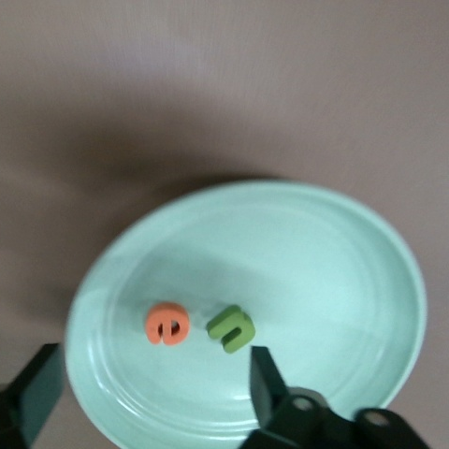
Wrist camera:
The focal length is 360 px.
I need to line up with the green plate at (330, 271). How far sideways?
[a] 3.8 inches to the left [b] 3.8 inches to the right
[b]
Find the distance between the green plate at (330, 271) and the camera.
[a] 5.4 inches [b] 8.2 inches
[b]
How much up-down offset separates the green plate at (330, 271) from the TCP's approach line in the tool frame?
[a] 1.1 inches up [b] 1.1 inches down
[a]
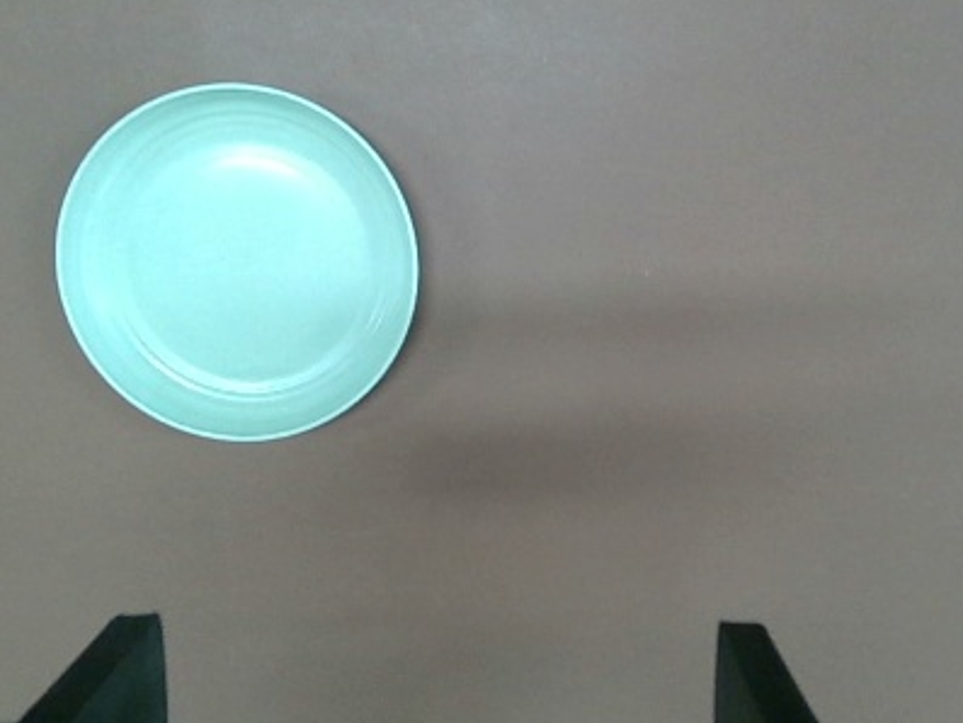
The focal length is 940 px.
I need to line up with the green plate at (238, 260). How far sideways?
[a] 5.5 inches to the right [b] 5.5 inches to the left
[b]
Find the distance between the green plate and the camera.
[a] 58.0 inches [b] 96.3 inches [c] 21.0 inches [d] 34.9 inches
[c]
How much up-down offset separates the green plate from the TCP's approach line in the tool frame?
[a] 1.5 inches up [b] 1.5 inches down
[a]
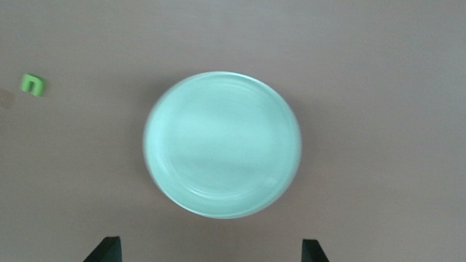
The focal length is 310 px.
Find the distance between the green plate at (222, 145) and the camera.
[a] 30.9 inches [b] 16.5 inches [c] 8.8 inches [d] 4.7 inches
[b]
How much up-down offset separates the green plate at (222, 145) from the TCP's approach line in the tool frame? Use inches.
0.5 inches up
